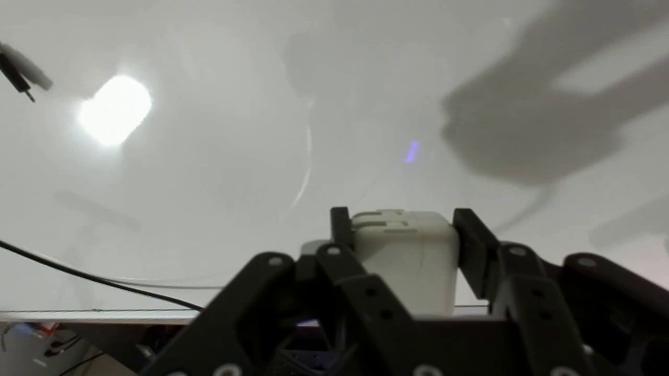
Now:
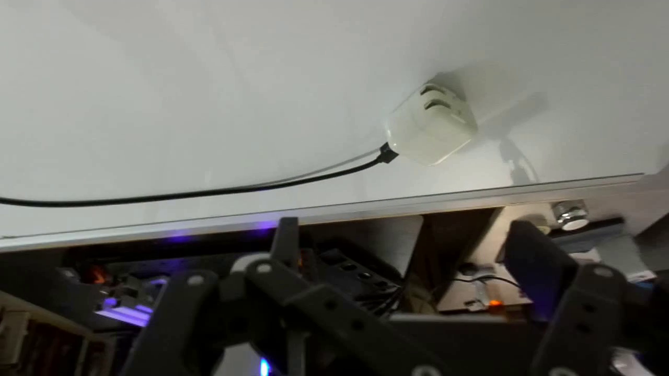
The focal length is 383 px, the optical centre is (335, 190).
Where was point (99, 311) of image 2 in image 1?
out of view
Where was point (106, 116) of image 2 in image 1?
[146, 201]
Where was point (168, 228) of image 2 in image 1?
hidden
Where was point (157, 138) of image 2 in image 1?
[193, 223]
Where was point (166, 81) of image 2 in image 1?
[189, 165]
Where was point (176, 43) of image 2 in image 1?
[191, 126]
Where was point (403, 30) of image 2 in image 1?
[433, 94]
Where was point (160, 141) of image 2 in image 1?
[197, 226]
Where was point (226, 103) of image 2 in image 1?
[250, 187]
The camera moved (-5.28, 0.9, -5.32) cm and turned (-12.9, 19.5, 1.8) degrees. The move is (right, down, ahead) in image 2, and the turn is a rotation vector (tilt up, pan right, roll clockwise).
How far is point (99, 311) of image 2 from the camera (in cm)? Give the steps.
In image 1: out of view, so can't triangulate
Estimated depth ≈ 49.8 cm
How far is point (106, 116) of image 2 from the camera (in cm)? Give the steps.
In image 1: (146, 201)
Lens distortion: small
Without the rotation = (146, 201) rotated by (12.9, -19.5, -1.8) degrees = (-67, 114)
Disparity in x = -67 − 106 = -173 px
Pixels from centre = -67 − 335 = -402 px
Depth = (focal length × move right − pixels from centre × move ahead) / disparity = (383 × (-5.28) − (-402) × (-5.32)) / (-173) = (-2022.24 − 2138.64) / (-173) = -4160.88 / (-173) = 24.1 cm
